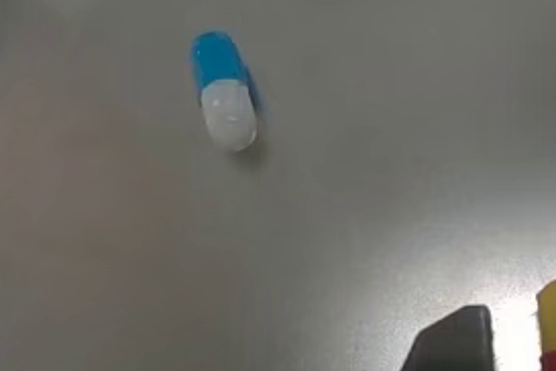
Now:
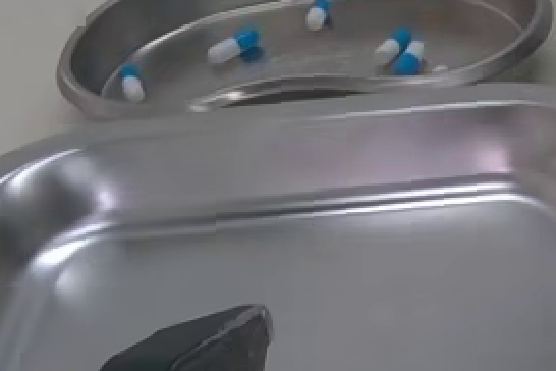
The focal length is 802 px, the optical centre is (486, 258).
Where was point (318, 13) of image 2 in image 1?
out of view
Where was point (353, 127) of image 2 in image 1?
out of view
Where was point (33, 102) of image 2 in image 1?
out of view
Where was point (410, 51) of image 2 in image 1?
out of view
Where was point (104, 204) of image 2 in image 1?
out of view
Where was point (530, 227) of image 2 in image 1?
out of view
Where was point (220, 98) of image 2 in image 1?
out of view
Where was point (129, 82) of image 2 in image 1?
out of view
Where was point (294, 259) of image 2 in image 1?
out of view
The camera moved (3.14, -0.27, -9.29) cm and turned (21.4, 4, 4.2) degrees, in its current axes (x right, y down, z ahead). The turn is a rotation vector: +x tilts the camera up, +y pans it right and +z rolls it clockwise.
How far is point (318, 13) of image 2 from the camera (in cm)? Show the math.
In image 1: out of view, so can't triangulate
Estimated depth ≈ 32.0 cm
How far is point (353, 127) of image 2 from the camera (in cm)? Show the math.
In image 1: out of view, so can't triangulate
Estimated depth ≈ 24.5 cm
